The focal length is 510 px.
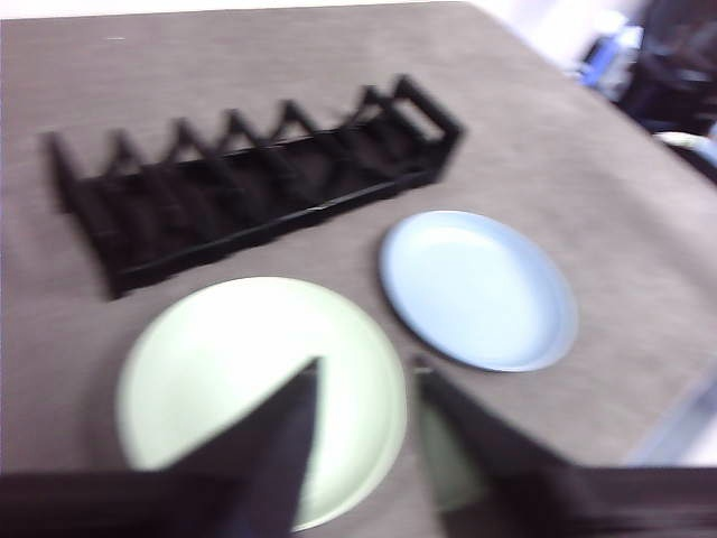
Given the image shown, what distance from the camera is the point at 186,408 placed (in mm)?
367

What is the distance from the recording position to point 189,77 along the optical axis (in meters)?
0.62

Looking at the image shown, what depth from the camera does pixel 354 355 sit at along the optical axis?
0.42m

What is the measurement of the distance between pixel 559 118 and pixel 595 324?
16.71 inches

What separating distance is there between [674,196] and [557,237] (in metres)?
0.28

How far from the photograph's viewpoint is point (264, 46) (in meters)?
0.72

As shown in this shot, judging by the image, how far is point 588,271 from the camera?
0.60 metres

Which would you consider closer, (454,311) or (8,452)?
(8,452)

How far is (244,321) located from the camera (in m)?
0.42

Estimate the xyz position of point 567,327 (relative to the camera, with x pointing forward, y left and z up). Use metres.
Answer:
(0.527, -0.207, -0.060)

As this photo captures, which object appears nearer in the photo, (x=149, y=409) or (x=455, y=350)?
(x=149, y=409)

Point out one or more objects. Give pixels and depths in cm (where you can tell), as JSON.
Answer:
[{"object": "blue plate", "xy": [478, 287], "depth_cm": 53.2}, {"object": "green plate", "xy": [259, 393]}, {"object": "rack", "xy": [252, 179], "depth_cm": 51.6}]

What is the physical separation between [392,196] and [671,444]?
0.37 metres

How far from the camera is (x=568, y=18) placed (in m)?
1.34

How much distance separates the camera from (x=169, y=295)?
426mm

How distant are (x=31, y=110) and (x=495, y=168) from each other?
1.776 ft

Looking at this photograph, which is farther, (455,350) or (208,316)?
(455,350)

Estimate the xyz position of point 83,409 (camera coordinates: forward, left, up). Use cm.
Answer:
(35.1, 19.5, -9.6)
